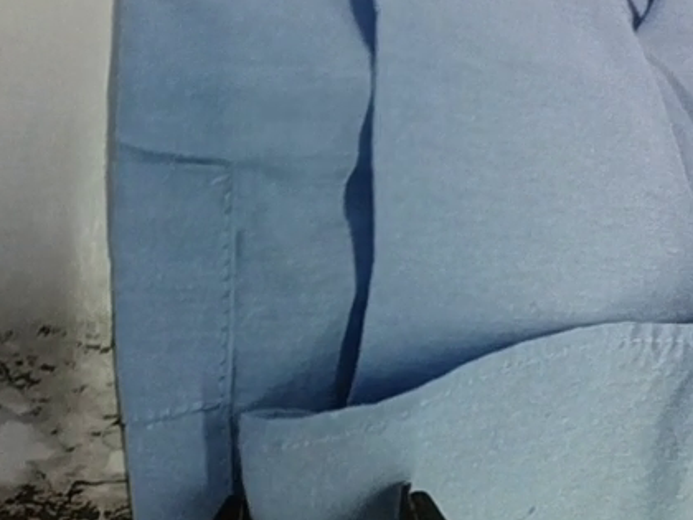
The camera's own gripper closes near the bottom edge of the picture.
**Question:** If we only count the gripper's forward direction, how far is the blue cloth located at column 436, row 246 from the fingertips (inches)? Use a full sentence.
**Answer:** Along where the gripper points, the separation between its tips and the blue cloth is 1.7 inches.

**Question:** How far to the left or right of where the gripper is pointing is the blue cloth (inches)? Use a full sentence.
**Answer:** To be in line with the blue cloth, the fingertips should slide 0.9 inches right.

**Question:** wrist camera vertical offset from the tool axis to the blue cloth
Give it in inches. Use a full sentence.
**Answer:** In the gripper's frame, the blue cloth sits relative to its pointing line, up or down, at 1.4 inches up.

